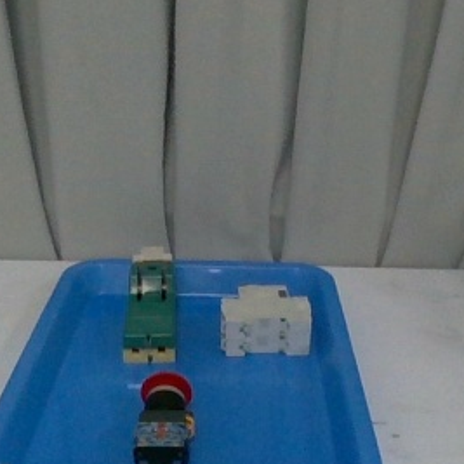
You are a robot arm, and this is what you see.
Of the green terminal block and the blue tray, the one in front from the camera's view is the blue tray.
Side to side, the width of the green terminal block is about 4.4 cm.
